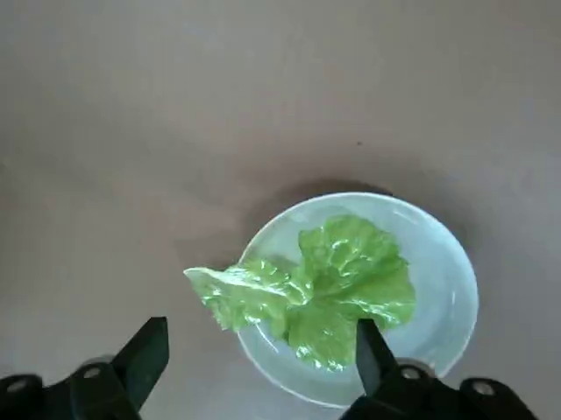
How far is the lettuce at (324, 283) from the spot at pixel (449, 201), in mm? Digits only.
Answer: 111
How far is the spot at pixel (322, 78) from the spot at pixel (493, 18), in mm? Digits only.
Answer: 113
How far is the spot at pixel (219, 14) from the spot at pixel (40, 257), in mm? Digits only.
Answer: 250
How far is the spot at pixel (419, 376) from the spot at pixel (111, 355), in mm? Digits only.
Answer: 310
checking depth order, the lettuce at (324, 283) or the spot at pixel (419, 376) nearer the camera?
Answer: spot at pixel (419, 376)
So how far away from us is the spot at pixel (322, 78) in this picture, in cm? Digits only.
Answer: 23.4
